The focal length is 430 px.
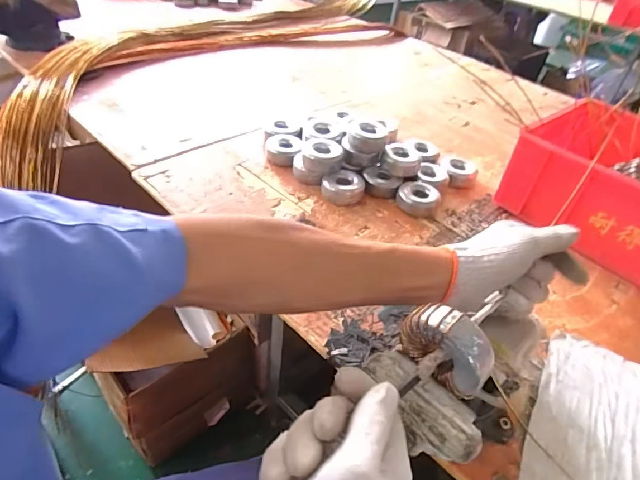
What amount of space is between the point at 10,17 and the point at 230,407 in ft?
3.808

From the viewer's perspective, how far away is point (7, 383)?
25.9cm

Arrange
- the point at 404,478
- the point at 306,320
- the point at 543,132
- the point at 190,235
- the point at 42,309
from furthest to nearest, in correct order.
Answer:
1. the point at 543,132
2. the point at 306,320
3. the point at 190,235
4. the point at 404,478
5. the point at 42,309

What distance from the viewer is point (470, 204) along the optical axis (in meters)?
0.784

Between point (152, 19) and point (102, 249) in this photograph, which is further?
point (152, 19)

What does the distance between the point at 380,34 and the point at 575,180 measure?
3.654ft

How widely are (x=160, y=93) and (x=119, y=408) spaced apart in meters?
0.730

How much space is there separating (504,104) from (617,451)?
0.923 metres

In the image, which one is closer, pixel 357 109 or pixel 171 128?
pixel 171 128

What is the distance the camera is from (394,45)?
1.437m

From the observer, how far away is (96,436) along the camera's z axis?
1138 mm

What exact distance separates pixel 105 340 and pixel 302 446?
15.7cm

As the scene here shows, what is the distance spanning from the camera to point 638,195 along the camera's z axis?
60.5 centimetres

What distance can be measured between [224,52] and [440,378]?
3.888 feet

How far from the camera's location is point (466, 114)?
107.4cm

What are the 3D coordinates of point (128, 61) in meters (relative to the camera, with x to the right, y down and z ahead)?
(-0.499, -0.466, 1.110)

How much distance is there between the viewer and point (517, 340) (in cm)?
42.4

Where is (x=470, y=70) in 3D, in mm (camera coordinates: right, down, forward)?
(473, -535, 1342)

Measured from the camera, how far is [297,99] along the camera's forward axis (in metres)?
1.088

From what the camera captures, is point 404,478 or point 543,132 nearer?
point 404,478

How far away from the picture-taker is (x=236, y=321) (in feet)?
3.574

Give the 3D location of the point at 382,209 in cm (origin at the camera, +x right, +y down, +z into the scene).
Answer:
(10.9, -5.3, 73.8)

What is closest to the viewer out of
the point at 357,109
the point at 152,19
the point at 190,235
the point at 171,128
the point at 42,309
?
the point at 42,309
